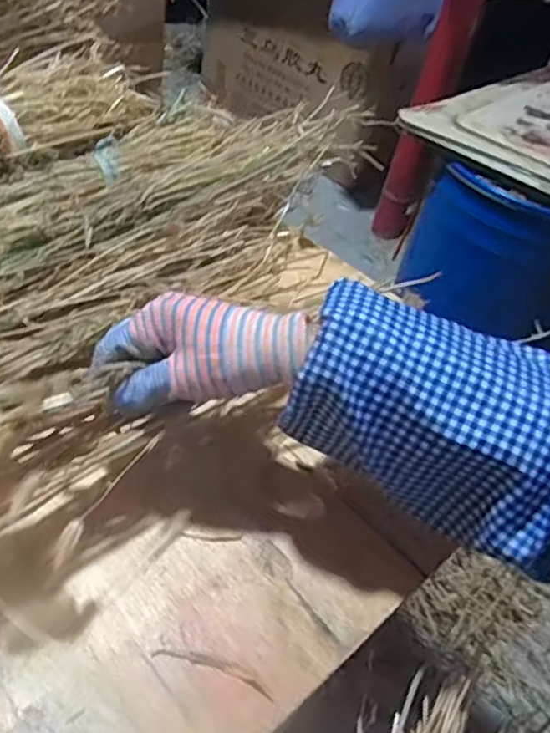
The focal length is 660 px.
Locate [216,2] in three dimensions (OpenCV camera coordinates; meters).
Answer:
(-0.194, -1.190, 2.062)

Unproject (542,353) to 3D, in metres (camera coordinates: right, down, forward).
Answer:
(0.154, -0.009, 0.409)

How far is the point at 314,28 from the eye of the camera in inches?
75.05

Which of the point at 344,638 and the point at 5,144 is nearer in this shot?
the point at 344,638

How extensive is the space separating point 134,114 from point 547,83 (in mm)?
1051

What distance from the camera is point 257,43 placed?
6.709 ft

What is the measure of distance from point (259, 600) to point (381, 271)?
1433mm

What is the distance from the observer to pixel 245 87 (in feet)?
7.07

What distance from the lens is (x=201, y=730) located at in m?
0.37

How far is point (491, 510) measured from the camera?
1.251ft

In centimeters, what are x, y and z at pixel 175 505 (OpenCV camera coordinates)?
(-7.1, 9.6, 46.3)

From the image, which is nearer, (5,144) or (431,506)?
(431,506)

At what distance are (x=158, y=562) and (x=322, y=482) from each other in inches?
5.12

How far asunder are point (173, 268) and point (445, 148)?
711mm

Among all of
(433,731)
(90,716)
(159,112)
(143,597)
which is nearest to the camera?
(90,716)

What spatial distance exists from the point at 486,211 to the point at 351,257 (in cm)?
72.3

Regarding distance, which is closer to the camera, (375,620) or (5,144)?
(375,620)

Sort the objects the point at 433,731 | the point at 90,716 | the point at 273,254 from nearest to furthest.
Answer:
the point at 90,716
the point at 433,731
the point at 273,254

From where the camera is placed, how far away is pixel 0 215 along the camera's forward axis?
566mm

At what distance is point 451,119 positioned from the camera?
3.791ft

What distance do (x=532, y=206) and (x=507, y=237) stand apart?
2.57 inches

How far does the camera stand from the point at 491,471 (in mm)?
371

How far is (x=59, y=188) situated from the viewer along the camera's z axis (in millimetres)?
630
